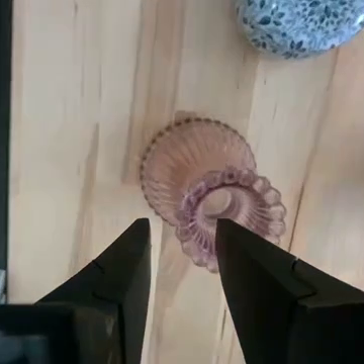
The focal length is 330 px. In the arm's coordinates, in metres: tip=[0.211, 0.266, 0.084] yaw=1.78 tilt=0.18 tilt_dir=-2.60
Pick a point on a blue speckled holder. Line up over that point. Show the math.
Blue speckled holder: pixel (304, 23)
Where the gripper would land: (189, 213)
Error right in the image ≈ 0.054 m
Error up in the image ≈ 0.083 m
Image right, in the arm's axes = (cos(yaw), sin(yaw)) = (cos(1.78), sin(1.78)) = (-0.208, 0.978)
Image up, in the arm's axes = (-sin(yaw), cos(yaw)) = (-0.978, -0.208)
Move = error right * image right + error up * image up = 0.054 * (-0.208, 0.978) + 0.083 * (-0.978, -0.208) = (-0.092, 0.036) m
New position = tip + move = (0.211, 0.266) + (-0.092, 0.036) = (0.119, 0.302) m
Distance to move = sqrt((-0.092)^2 + 0.036^2) = 0.099 m
Already lined up (within 0.02 m)? 0.099 >= 0.02, so no
